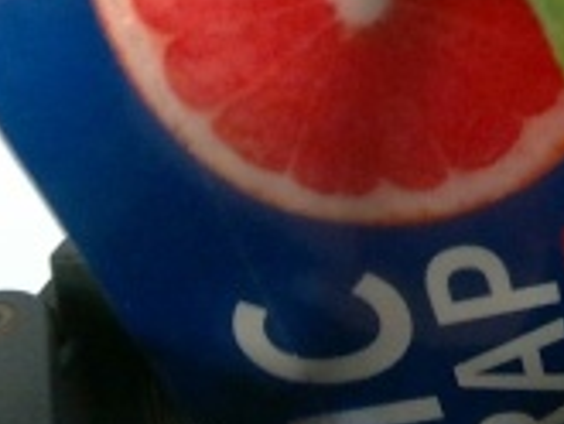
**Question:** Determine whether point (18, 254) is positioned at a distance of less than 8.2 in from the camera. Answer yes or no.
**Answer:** yes

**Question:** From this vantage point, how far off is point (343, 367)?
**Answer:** Its depth is about 62 mm.

